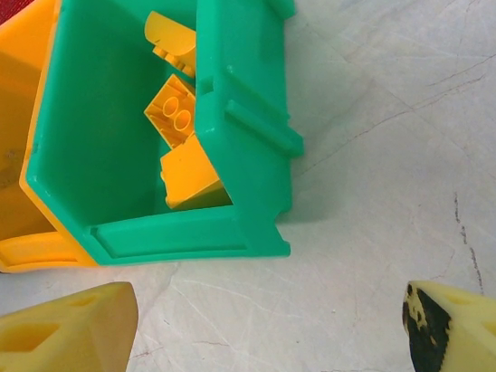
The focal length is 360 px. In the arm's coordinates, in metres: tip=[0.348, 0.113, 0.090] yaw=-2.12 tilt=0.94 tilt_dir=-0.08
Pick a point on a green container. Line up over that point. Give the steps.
Green container: at (98, 150)
Spot straight below the gripper: (362, 296)
Offset right in the picture ≈ -0.128 m
Offset up in the picture ≈ 0.080 m
Picture right, in the arm's axes = (cos(yaw), sin(yaw)) = (cos(-2.12), sin(-2.12)) = (-0.522, -0.853)
Picture up, in the arm's axes = (-sin(yaw), cos(yaw)) = (0.853, -0.522)
Move = offset right · picture right + offset up · picture up = -0.128 · (-0.522, -0.853) + 0.080 · (0.853, -0.522) = (0.135, 0.067) m
Goal = tip + move = (0.348, 0.113) + (0.135, 0.067) = (0.483, 0.180) m
Length of the move = √(0.135² + 0.067²) = 0.151 m
Lined up before the move (within 0.02 m)? 0.151 ≥ 0.02, so no
